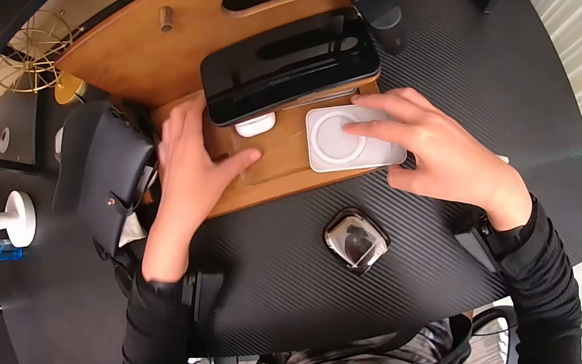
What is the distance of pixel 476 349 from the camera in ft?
3.017

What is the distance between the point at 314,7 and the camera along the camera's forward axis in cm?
24.2

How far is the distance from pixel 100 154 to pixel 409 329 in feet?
1.456

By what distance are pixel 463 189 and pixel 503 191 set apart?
0.113 ft

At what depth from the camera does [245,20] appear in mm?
235

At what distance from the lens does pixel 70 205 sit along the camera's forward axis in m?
0.294

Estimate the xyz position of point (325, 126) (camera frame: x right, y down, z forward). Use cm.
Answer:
(3.4, -5.4, 29.3)

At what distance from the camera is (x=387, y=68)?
1.046ft

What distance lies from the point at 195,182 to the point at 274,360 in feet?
1.277

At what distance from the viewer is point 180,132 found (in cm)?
27.8

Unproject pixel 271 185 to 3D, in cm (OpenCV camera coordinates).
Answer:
(-2.0, 0.4, 31.7)

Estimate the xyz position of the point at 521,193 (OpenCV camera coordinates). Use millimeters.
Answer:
(184, 8, 193)

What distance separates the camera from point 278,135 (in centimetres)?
32.0

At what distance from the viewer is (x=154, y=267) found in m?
0.258

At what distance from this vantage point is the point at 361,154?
0.285 metres
